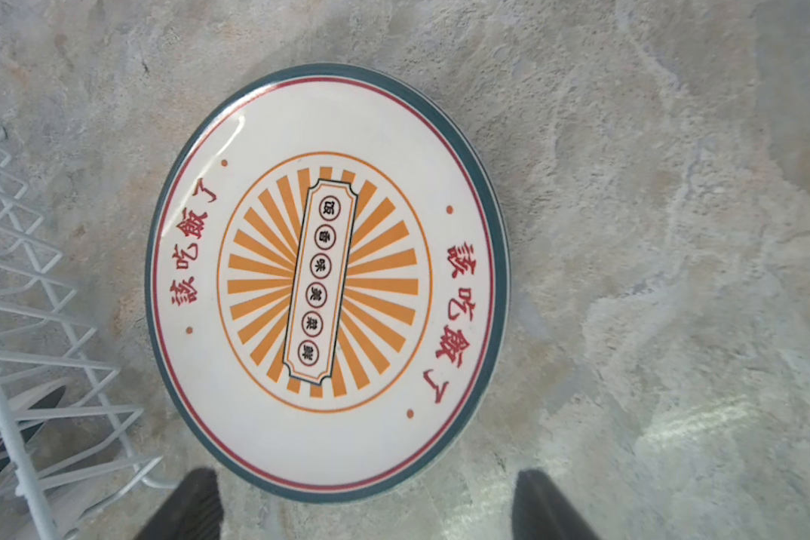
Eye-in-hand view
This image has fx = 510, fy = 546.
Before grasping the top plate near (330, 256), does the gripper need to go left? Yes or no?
Yes.
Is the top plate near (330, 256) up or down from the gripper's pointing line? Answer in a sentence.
It's down.
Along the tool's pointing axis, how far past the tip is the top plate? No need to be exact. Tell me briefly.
Roughly 14 cm.
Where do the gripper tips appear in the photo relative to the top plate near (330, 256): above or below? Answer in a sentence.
In the photo, the gripper tips are below the top plate near (330, 256).
